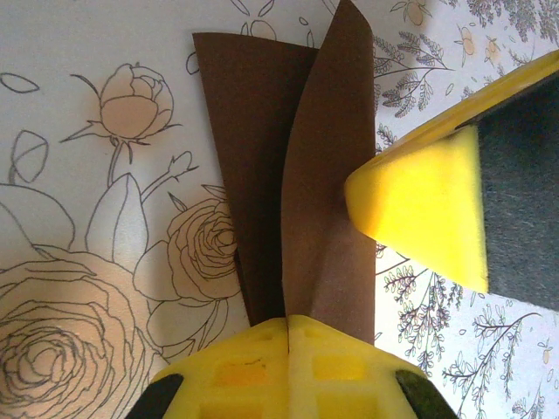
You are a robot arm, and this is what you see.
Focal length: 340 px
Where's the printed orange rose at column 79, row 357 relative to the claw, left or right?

left

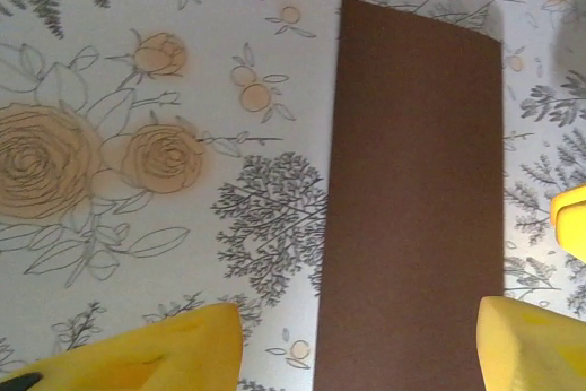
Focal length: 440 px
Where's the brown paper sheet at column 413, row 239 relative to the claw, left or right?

right

